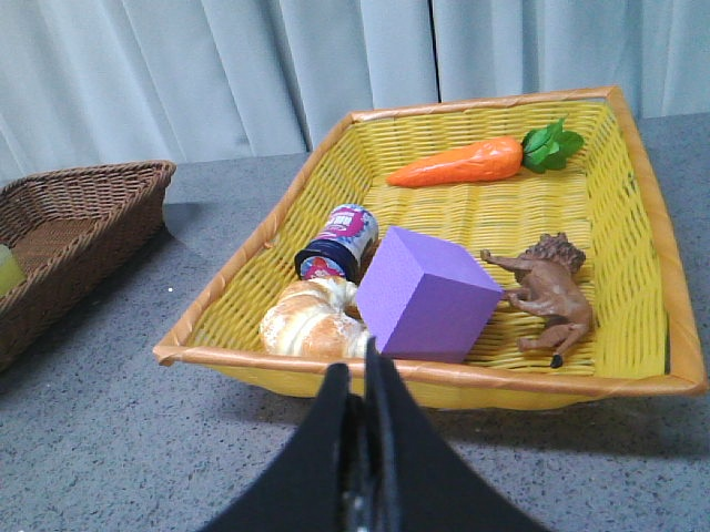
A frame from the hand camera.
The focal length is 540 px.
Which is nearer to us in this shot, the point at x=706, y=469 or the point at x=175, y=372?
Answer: point at x=706, y=469
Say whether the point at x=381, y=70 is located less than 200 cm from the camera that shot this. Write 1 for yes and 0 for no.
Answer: 1
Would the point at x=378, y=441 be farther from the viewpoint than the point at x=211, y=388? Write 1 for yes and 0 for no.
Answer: 0
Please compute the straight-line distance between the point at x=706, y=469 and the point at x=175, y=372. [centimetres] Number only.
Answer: 33.7
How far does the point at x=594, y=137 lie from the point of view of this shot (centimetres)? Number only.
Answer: 52.8
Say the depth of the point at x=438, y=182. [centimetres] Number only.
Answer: 55.8
